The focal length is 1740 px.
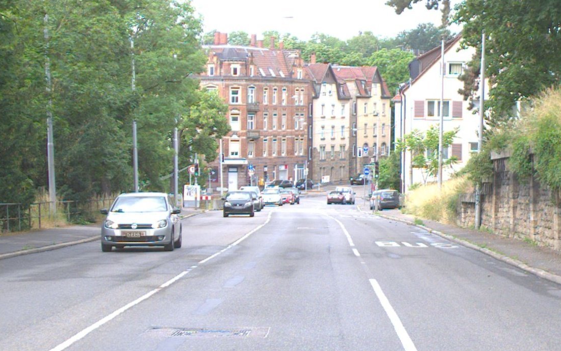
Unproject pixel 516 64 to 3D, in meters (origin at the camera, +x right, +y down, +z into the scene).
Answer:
(8.30, -3.89, 61.33)

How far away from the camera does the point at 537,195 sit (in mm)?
49742

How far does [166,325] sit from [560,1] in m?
38.7

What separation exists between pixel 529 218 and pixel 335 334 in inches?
1326

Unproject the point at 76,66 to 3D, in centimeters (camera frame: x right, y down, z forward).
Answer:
(-770, -409, 6600)

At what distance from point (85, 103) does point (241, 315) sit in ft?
150

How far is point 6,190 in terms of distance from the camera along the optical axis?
50.5 metres

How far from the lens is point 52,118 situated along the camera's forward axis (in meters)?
53.1

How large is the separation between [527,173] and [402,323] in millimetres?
31869

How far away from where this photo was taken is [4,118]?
166 feet

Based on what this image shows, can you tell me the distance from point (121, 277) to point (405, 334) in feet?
39.9

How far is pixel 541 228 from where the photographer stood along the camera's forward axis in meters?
48.0

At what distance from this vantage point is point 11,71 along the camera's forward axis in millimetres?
44305

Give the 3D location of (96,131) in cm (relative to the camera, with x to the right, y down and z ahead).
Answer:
(-714, -170, 6776)

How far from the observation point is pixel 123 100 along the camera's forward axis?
69104 mm

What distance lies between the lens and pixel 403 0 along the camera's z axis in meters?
76.9

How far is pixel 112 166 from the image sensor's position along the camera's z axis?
71.6 m
